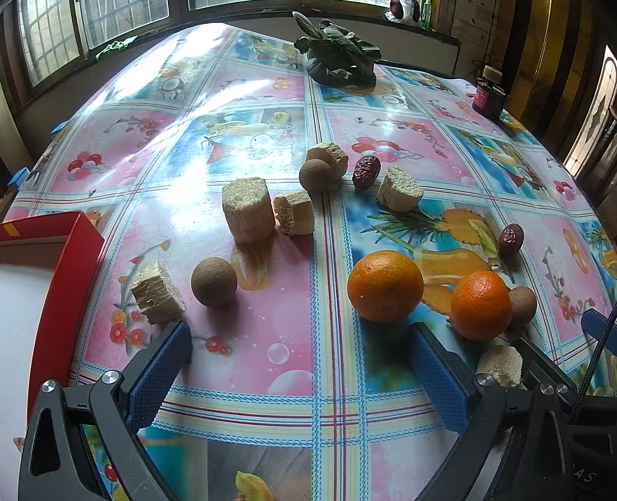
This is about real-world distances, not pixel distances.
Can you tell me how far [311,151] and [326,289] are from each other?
95 mm

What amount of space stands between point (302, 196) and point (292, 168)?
2.37 inches

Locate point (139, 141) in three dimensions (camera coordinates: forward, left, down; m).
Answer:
(0.217, 0.181, -0.120)

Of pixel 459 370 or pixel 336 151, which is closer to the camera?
pixel 459 370

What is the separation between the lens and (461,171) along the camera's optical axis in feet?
0.660

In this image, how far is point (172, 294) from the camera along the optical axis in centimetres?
10.1

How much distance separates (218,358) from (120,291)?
0.075m

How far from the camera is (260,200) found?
12.8 cm

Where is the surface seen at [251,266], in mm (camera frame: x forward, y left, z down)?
(135, 30, 8)

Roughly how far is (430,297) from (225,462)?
129 millimetres

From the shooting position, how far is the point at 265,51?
13.97 inches

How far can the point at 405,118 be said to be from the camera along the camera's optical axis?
0.258m

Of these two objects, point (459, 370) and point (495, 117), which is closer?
point (459, 370)

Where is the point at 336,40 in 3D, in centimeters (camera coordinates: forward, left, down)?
(28.3, -4.5, -30.7)

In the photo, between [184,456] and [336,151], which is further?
[336,151]

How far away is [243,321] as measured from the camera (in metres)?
0.116

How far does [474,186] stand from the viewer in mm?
190

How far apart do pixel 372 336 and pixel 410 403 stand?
0.124ft

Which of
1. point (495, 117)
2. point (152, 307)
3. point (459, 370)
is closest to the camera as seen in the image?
point (459, 370)

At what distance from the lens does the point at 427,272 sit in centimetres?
13.7

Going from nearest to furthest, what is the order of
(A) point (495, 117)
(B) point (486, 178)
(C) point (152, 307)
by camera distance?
1. (C) point (152, 307)
2. (B) point (486, 178)
3. (A) point (495, 117)

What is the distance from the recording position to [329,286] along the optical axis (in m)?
0.130

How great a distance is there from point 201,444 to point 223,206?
11.6 cm
